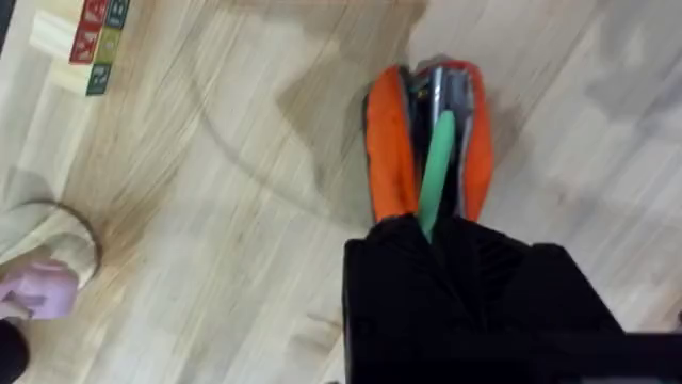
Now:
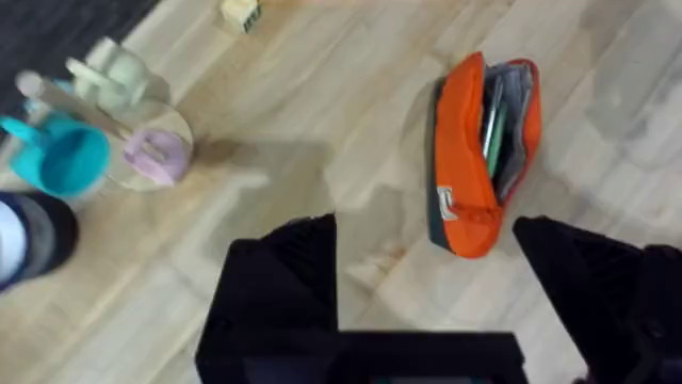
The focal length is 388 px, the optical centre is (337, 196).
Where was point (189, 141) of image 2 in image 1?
[86, 238]
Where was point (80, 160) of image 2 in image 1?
out of view
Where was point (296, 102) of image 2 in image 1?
[191, 165]
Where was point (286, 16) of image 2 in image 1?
[144, 58]
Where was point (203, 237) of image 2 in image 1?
[139, 323]
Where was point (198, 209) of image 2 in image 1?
[125, 298]
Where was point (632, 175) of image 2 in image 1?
[661, 157]
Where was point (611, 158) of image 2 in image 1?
[628, 141]
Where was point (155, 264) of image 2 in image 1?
[103, 353]
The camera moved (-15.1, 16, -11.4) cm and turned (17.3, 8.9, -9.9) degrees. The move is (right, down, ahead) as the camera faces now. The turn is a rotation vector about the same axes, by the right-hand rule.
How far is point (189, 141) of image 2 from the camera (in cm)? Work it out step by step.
Match in image 1: (86, 238)
Lens distortion: small
With the camera's turn undone = (86, 238) rotated by (-17.3, -8.9, 9.9) degrees = (-48, 317)
Shift in x = -48 − 189 = -237 px
Pixels from centre = -48 − 337 = -385 px
Depth = (focal length × move right − pixels from centre × move ahead) ÷ shift = (388 × (-15.1) − (-385) × (-11.4)) ÷ (-237) = (-5858.8 − 4389) ÷ (-237) = -10247.8 ÷ (-237) = 43.2 cm
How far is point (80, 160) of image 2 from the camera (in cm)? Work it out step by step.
Match in image 1: out of view, so can't triangulate
Depth ≈ 30.0 cm
